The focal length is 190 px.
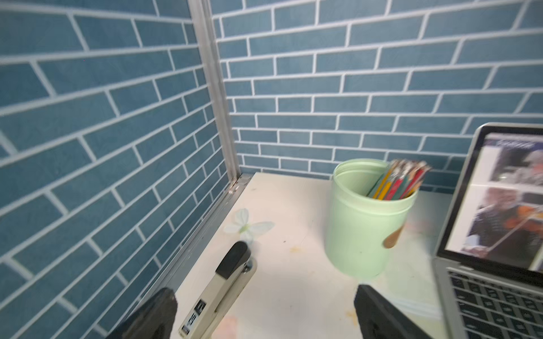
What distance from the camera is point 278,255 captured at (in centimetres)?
36.5

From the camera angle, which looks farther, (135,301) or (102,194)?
(135,301)

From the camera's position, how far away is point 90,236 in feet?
0.921

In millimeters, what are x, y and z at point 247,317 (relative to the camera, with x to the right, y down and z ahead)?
(-27, 191, 285)

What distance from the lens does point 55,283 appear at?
249mm

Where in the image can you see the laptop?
[494, 264]

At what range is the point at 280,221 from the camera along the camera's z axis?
1.428ft

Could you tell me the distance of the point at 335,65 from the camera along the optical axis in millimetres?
413

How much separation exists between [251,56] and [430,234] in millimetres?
530

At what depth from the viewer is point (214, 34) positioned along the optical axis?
1.512 ft

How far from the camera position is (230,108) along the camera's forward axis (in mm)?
555

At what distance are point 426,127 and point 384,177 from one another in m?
0.270

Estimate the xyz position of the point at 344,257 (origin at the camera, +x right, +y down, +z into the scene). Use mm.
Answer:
(128, 116, 310)

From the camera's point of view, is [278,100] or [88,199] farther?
[278,100]

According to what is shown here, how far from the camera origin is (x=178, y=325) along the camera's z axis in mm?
289

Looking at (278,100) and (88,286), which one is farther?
(278,100)

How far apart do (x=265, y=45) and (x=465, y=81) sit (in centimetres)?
40.1

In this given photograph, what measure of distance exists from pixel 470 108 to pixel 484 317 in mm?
344
